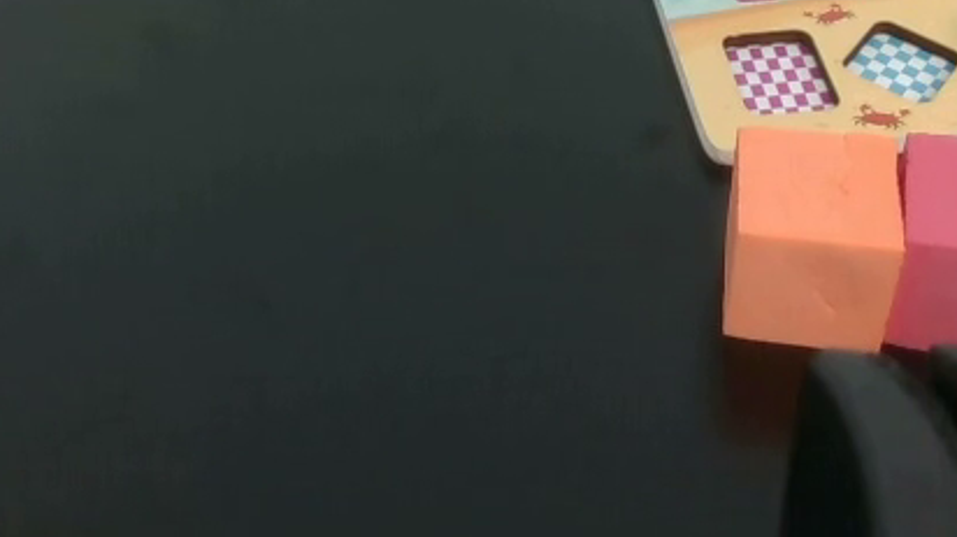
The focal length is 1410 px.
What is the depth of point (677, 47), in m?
0.427
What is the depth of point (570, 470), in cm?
31.7
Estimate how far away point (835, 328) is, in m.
0.334
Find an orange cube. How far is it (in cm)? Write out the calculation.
Position in the image: (816, 205)
Endpoints: (808, 344), (822, 133)
Size in the image = √((822 − 808)² + (344 − 133)²) = 211 px
Physical size ≈ 5.0 cm
Distance = focal length × physical size / size in the image = 1410 × 5.0 / 211 = 33.4 cm
